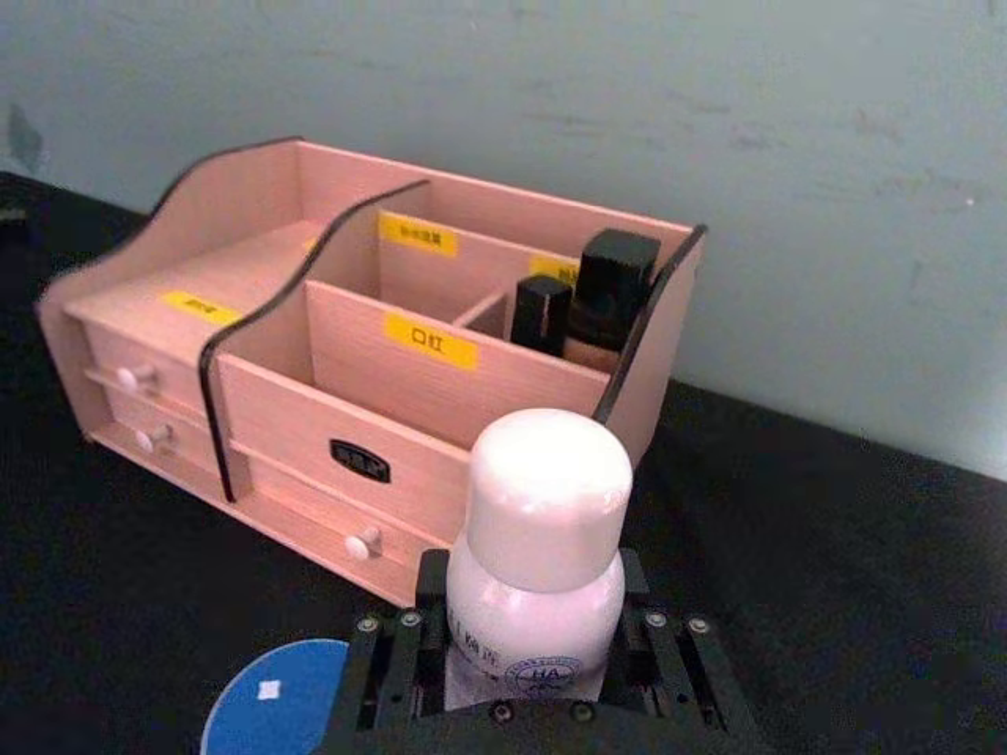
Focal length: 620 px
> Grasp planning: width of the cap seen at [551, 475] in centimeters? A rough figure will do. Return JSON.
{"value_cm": 3}
